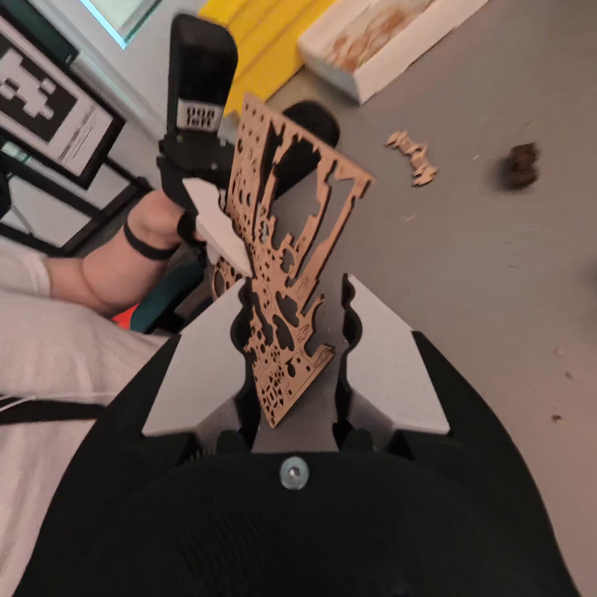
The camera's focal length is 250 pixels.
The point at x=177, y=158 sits 0.216 m from the camera.
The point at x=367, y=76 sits 0.269 m from the camera.
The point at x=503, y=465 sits 0.055 m from the camera.
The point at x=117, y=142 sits 2.130 m from the camera.
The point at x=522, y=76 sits 0.205 m from the camera.
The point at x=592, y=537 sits 0.108 m from the camera.
